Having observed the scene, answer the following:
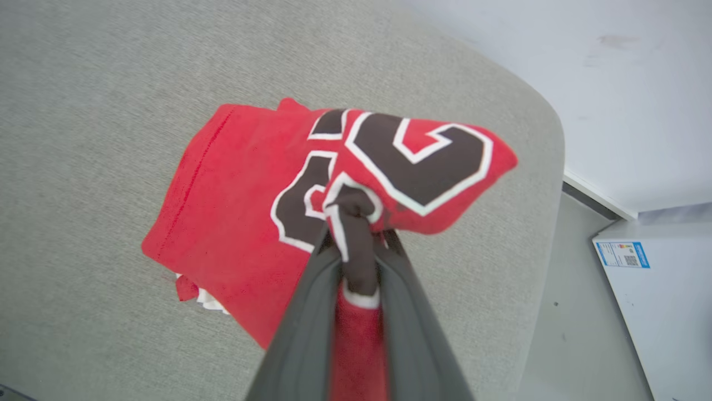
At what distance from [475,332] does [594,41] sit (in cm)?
49.0

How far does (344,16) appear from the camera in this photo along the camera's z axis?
0.305m

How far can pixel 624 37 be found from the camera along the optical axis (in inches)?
15.47

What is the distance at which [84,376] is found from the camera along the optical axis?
19.6 cm

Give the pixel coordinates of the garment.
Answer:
(239, 190)

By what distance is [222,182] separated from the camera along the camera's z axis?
8.31 inches

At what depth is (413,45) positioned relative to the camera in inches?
12.66

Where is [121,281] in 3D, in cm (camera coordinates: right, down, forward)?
(-18.1, 6.6, 20.4)

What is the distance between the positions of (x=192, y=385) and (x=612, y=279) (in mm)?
1012

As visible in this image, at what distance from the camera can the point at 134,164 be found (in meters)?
0.216

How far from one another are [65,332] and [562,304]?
98.1cm

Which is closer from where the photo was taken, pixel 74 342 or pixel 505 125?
pixel 74 342

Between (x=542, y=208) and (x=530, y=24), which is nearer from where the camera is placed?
(x=542, y=208)

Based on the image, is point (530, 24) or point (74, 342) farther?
point (530, 24)

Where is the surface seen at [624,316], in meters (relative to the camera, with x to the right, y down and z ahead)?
(0.770, 0.343, 0.731)

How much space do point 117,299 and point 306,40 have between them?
28.8 centimetres

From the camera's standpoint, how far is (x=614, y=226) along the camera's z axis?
75.6 cm

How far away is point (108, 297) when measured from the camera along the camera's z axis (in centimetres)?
20.1

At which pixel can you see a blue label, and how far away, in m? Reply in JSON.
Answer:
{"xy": [624, 255], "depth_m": 0.684}
